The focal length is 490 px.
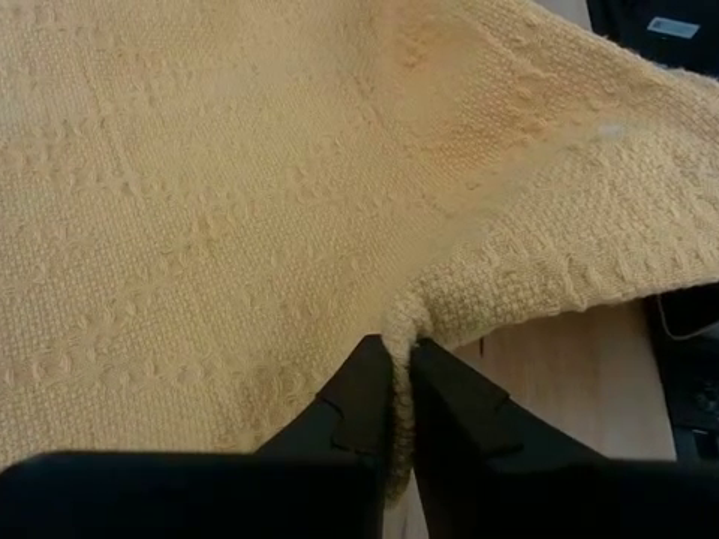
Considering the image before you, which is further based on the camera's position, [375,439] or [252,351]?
[252,351]

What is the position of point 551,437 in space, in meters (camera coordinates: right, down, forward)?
(0.024, 0.022, 0.063)

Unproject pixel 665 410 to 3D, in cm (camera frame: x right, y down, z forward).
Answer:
(9.4, 4.4, 15.3)

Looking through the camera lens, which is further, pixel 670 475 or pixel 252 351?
pixel 252 351

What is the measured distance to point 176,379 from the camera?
122mm

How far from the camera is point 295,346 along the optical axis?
13.5cm

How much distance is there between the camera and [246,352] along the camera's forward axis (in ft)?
0.43

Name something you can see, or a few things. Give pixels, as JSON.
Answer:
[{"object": "cloth", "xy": [400, 373]}]

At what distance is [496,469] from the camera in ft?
0.18

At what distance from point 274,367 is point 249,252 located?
0.136 feet

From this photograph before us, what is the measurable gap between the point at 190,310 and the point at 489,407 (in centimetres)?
9.3

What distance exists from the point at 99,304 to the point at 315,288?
0.06 m

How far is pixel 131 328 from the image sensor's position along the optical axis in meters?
0.13

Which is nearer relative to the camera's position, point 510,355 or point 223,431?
point 223,431

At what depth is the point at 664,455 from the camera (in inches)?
5.70

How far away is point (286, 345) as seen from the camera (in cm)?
13.5

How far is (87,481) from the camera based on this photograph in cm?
3.4

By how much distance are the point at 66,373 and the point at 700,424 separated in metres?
0.18
